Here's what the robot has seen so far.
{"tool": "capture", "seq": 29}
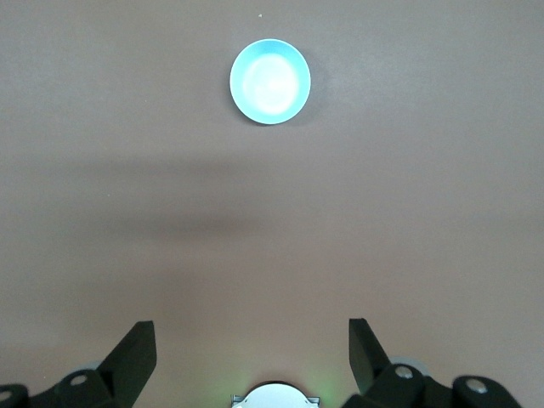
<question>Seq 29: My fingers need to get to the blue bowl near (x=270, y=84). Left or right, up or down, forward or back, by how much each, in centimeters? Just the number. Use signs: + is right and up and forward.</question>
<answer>[0.9, 21.1, 38.9]</answer>
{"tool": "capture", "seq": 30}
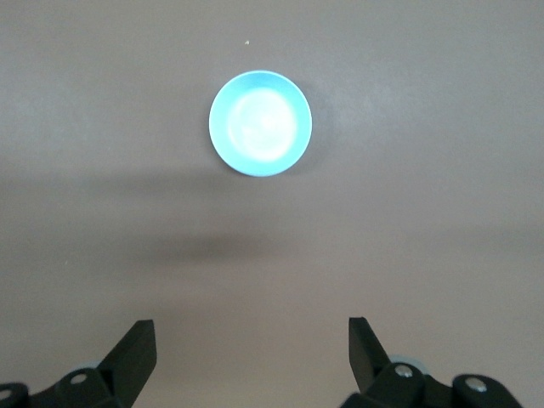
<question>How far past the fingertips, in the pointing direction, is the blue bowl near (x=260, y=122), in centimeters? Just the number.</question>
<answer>28.0</answer>
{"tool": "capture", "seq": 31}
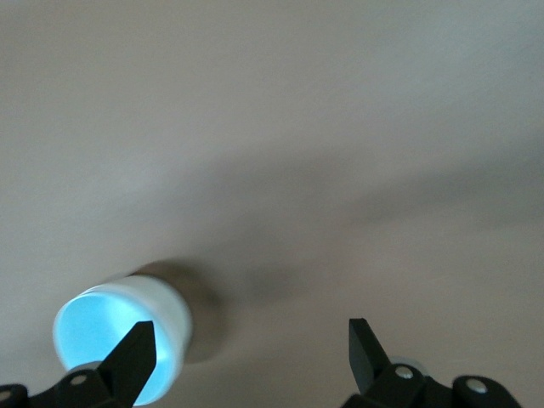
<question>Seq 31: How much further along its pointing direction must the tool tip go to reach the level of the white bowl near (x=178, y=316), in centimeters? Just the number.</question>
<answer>14.4</answer>
